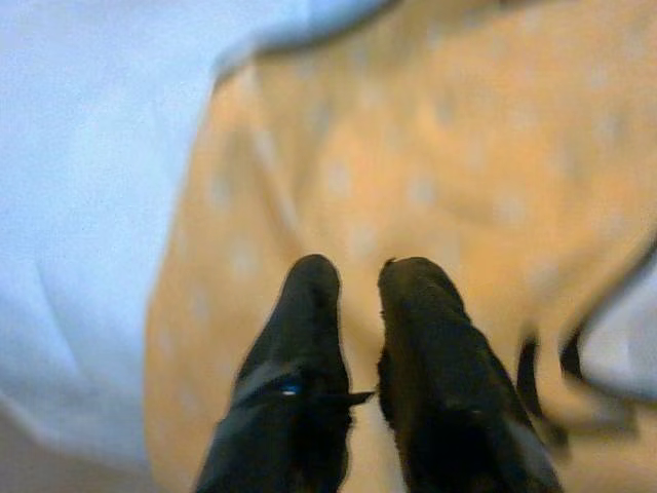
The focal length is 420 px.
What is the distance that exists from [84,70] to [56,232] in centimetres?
13.9

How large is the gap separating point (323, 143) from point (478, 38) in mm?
89

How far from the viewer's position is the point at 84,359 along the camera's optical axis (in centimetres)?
20.1

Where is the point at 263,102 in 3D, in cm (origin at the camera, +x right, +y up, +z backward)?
(-3.5, 7.8, -22.9)

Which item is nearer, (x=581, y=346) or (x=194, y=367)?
(x=581, y=346)

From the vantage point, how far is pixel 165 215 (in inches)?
8.18

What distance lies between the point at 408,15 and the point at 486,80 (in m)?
0.059

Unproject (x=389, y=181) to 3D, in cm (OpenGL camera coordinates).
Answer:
(2.7, 2.7, -17.9)

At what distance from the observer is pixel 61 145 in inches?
10.01

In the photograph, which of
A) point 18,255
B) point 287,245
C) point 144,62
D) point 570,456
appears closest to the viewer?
point 570,456

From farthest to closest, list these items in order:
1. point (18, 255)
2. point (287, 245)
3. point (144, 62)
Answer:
point (144, 62), point (18, 255), point (287, 245)

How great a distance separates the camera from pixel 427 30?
0.210 meters

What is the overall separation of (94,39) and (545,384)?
1.202 ft

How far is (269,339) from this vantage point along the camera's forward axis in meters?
0.071

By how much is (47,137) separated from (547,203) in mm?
286

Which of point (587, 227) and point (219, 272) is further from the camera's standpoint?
point (219, 272)

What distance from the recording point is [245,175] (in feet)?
0.668

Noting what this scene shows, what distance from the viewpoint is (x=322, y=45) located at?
0.241 meters

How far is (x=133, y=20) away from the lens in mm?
319

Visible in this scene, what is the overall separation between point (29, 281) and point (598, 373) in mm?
260

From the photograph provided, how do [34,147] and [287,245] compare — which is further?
[34,147]

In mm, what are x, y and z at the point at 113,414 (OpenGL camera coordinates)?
(-102, -82, -199)

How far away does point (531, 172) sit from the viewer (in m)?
0.166
